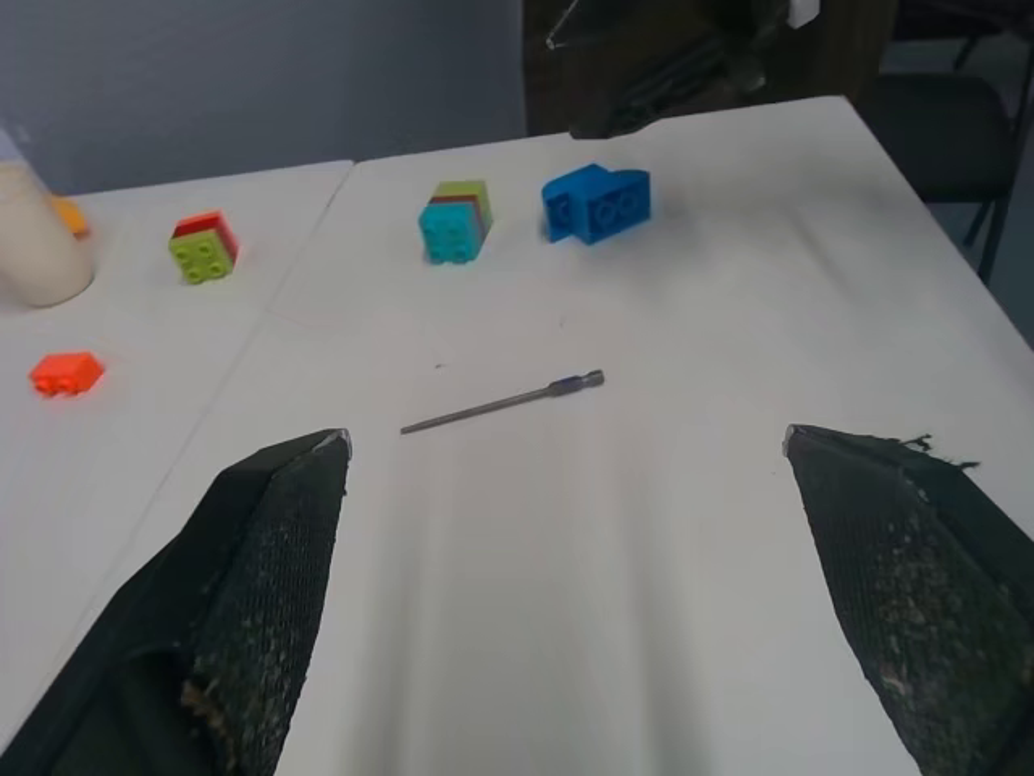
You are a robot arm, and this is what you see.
Using depth, how far is the screwdriver at pixel column 566, row 387 from the blue block at pixel column 449, row 227? (in inches) Digits only.
5.7
Let's figure out how wide the blue block at pixel column 449, row 227 is. (in inches) Digits only.
1.4
Compute the depth of the blue block at pixel column 449, row 227 in camera coordinates. (in inches) Digits only.
15.2
